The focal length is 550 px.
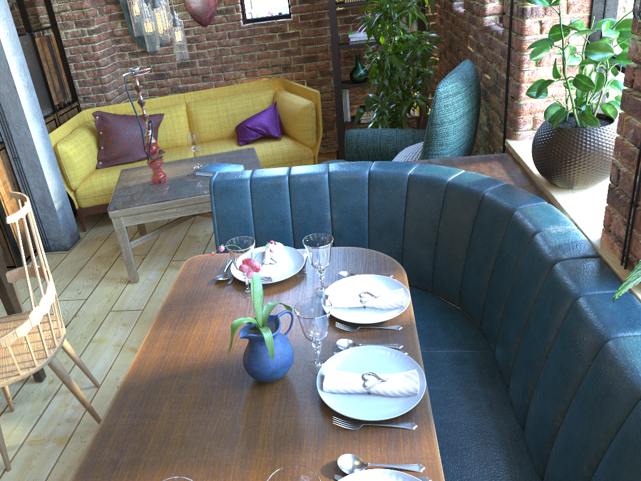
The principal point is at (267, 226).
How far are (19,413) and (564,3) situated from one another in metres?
2.84

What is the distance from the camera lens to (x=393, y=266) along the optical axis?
74.7 inches

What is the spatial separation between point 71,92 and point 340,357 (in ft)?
12.8

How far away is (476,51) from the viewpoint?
9.95ft

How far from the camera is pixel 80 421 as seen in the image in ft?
7.74

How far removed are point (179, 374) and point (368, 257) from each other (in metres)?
0.81

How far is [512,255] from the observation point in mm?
1778

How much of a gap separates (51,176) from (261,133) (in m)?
1.58

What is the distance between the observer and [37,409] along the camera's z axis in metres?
2.47

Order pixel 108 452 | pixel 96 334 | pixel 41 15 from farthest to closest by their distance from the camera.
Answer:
1. pixel 41 15
2. pixel 96 334
3. pixel 108 452

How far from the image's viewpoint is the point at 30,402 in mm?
2517

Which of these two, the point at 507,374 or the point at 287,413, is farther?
the point at 507,374

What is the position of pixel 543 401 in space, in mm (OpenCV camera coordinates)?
(714, 455, 1430)

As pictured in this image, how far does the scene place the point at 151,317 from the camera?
3.01 m

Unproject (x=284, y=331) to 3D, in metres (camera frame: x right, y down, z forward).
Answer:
(0.05, 0.31, 1.65)

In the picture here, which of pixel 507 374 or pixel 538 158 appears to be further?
pixel 538 158

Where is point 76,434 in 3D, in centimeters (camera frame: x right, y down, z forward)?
(-79, 87, 229)

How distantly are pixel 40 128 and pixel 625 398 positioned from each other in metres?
3.54

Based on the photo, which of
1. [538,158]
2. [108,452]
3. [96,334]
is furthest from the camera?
[96,334]

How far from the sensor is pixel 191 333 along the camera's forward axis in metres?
1.70

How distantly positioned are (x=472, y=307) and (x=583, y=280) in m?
0.65

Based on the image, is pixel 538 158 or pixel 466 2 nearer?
pixel 538 158

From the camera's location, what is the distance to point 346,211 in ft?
7.71
